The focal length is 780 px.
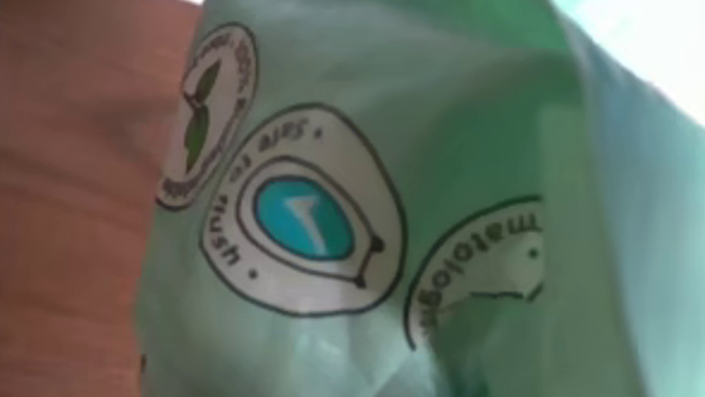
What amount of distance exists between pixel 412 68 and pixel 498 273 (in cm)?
2.1

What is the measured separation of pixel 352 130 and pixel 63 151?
380mm

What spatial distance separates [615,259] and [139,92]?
41.7cm

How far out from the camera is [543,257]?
0.232 feet

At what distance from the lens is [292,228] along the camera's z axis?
0.228 feet

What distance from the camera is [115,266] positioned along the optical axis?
0.409 meters

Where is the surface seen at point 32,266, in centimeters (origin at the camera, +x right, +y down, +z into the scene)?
(-16.2, 3.4, 38.9)

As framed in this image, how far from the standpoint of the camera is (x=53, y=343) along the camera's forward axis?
1.251 ft

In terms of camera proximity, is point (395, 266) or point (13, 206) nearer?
point (395, 266)

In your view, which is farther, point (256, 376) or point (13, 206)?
point (13, 206)

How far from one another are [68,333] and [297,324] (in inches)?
13.81

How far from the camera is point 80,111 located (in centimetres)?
43.0

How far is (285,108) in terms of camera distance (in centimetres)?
7.4

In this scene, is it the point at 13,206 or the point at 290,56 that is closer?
the point at 290,56

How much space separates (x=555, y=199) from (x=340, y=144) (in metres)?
0.020

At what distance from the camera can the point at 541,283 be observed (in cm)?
7.0

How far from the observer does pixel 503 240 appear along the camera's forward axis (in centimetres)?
7.1

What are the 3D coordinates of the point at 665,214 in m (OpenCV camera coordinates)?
(0.028, 0.001, 0.070)

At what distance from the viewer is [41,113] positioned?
0.418 meters

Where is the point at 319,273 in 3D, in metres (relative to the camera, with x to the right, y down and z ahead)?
(-0.003, 0.007, 0.069)
